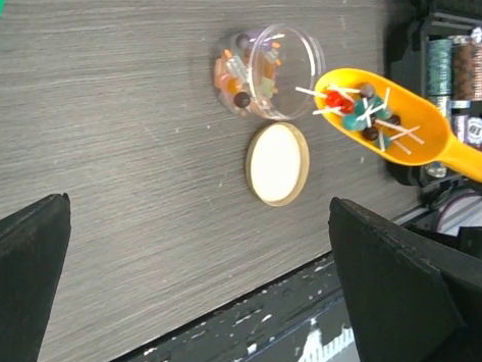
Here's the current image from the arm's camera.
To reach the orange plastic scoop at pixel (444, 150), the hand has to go right.
